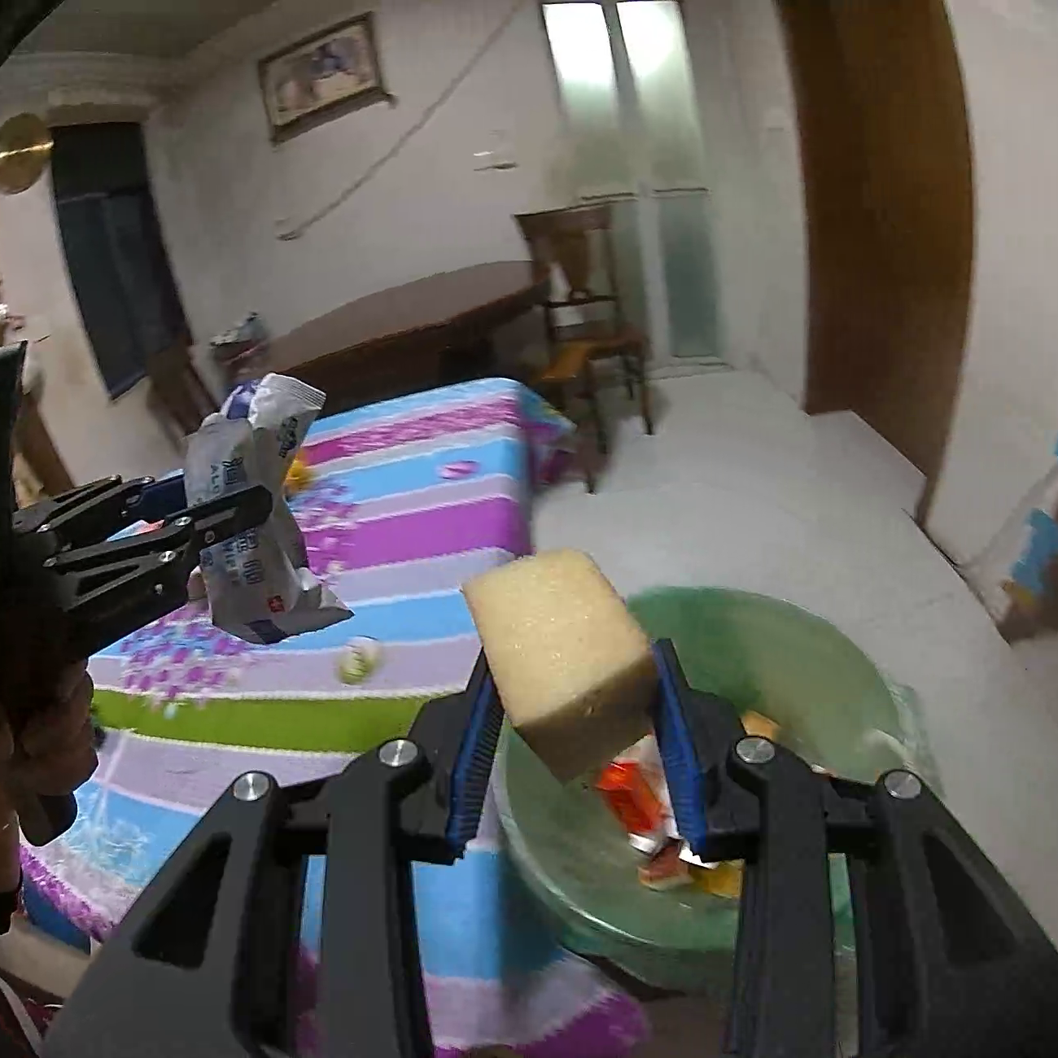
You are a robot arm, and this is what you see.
**Would carrying the green basin at (758,652) to the yellow sponge block at (573,666) move it farther from the camera or closer to the camera?**
Closer

**Which side of the yellow sponge block at (573,666) is the green basin at (758,652) on in the image, left or right?**
Right

**Assess: is the yellow sponge block at (573,666) too wide for a finger spread of 7 cm? Answer yes or no.**
No

